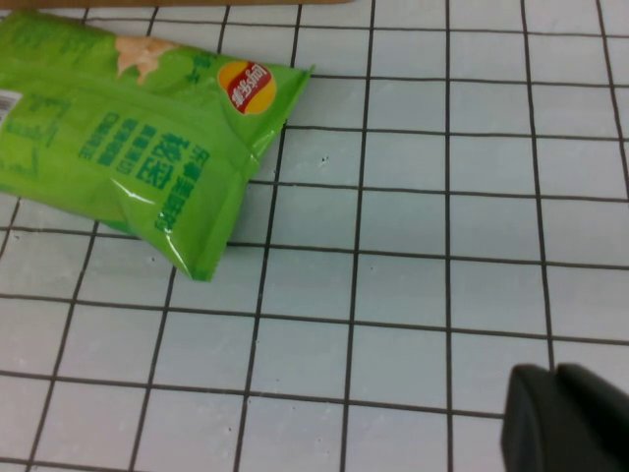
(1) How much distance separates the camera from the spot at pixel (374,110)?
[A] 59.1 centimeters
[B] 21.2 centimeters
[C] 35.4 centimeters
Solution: C
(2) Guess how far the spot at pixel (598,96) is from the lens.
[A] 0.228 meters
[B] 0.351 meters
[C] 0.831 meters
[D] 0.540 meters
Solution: B
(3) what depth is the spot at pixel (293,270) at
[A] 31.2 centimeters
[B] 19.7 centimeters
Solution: A
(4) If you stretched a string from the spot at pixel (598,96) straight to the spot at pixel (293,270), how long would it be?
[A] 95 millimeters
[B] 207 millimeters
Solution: B
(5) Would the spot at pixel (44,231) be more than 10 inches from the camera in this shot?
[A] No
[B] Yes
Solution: B
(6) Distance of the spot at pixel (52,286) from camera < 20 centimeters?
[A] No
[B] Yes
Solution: A
